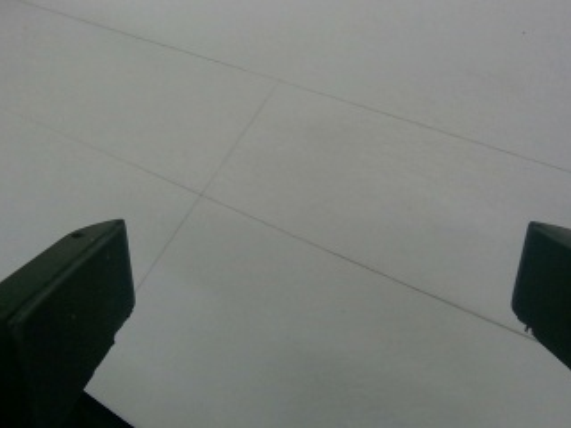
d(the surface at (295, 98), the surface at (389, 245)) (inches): 4.3
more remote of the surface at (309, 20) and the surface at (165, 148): surface at (309, 20)
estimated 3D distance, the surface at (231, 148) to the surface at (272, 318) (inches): 4.0
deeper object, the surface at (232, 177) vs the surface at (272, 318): surface at (232, 177)
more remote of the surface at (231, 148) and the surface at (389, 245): surface at (231, 148)
